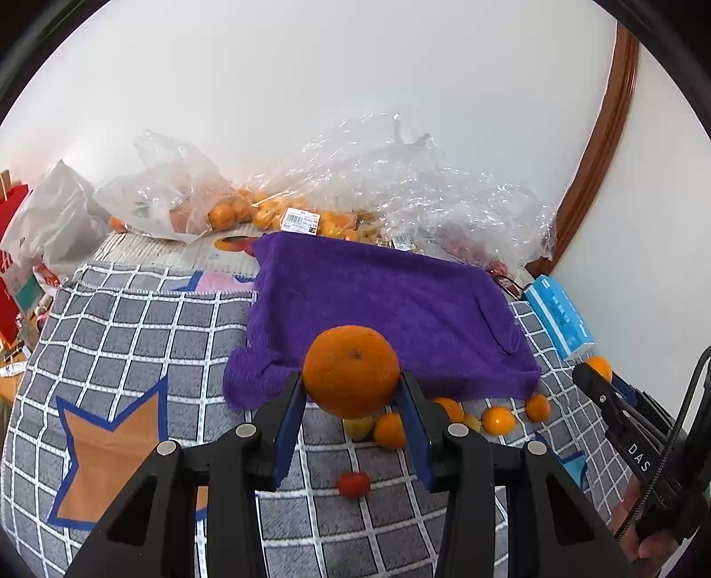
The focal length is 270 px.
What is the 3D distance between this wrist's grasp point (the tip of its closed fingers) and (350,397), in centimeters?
2.9

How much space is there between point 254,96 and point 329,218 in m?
0.24

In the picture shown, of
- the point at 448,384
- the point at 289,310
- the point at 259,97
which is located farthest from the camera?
the point at 259,97

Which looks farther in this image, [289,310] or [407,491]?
[289,310]

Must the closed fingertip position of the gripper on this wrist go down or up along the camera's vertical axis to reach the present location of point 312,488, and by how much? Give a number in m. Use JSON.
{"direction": "down", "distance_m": 0.099}

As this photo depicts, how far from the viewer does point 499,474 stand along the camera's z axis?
0.06 meters

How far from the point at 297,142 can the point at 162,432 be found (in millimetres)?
439

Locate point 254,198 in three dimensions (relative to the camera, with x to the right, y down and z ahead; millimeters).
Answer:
(-149, -170, 378)

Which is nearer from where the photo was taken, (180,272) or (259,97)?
(180,272)

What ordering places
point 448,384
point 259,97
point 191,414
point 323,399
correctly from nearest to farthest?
point 323,399
point 191,414
point 448,384
point 259,97

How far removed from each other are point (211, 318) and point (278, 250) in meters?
0.11

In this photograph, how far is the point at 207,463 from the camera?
0.205 ft

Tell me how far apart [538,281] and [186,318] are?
543 mm

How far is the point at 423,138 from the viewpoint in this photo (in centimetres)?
40.6

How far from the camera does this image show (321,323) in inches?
11.31

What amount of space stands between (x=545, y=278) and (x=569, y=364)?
6.44 inches

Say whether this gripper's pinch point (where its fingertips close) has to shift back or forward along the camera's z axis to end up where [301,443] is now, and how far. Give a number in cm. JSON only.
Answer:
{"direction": "forward", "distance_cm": 6.4}

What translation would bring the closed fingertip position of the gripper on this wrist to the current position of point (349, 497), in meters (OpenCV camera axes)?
(-0.001, 0.104, 0.035)

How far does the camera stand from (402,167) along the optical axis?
0.40 metres

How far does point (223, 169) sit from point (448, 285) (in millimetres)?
421

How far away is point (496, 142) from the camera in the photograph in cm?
41.6

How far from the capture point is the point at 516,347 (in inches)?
12.37

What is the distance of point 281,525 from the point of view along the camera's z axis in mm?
141

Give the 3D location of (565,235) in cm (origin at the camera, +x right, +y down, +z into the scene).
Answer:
(57.2, -19.5, 54.5)

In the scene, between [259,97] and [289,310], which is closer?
[289,310]

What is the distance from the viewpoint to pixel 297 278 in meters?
0.31

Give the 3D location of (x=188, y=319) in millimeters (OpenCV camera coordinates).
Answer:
(-166, 11, 243)
